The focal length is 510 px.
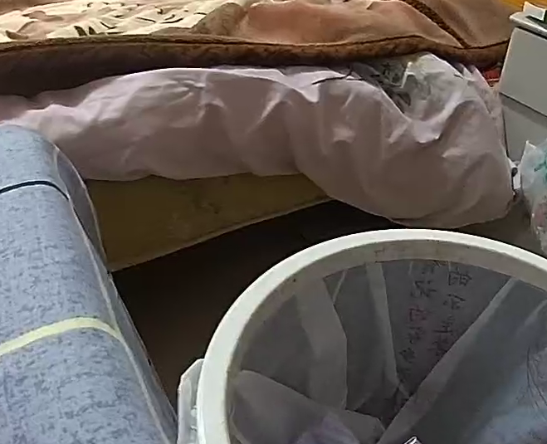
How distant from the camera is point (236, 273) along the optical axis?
0.792m

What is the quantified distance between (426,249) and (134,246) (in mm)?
477

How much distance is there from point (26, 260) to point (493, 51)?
95.8 centimetres

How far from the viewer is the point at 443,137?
0.802m

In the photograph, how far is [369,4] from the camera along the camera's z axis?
1052 mm

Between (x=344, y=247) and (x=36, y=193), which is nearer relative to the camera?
(x=344, y=247)

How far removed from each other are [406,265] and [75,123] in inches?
17.11

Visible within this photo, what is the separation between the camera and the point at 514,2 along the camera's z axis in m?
1.130

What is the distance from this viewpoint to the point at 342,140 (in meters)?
0.731

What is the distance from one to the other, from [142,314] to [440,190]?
515mm

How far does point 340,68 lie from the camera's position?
0.752 m

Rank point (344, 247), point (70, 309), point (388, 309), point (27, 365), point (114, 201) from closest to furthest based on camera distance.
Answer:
point (27, 365) < point (70, 309) < point (344, 247) < point (388, 309) < point (114, 201)

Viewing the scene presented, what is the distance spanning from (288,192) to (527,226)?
1.593 ft

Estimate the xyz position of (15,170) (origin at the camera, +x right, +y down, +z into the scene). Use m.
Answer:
(-0.193, -0.046, 0.347)

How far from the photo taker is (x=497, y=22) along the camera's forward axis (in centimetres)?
98.7

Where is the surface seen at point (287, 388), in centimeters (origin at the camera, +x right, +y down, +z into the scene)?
(0.7, 9.0, 26.9)

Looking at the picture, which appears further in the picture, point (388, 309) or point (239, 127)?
point (239, 127)

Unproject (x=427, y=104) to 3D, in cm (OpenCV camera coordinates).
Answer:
(24.2, -20.0, 80.1)

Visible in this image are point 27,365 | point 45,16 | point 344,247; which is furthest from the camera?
point 45,16

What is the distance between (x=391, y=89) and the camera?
79.6cm

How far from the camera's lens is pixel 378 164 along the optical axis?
2.542ft

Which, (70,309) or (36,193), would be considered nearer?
(70,309)

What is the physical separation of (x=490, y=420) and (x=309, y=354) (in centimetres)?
13.4
